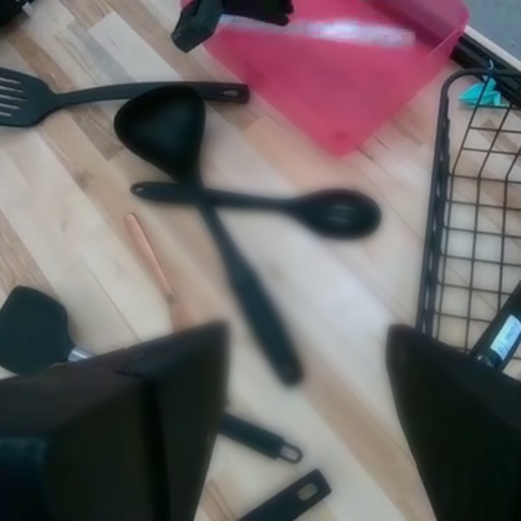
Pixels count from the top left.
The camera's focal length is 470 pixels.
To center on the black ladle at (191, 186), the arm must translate left.
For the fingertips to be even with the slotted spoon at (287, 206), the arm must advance 36.8 centimeters.
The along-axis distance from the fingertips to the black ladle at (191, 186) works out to 39.1 centimeters.
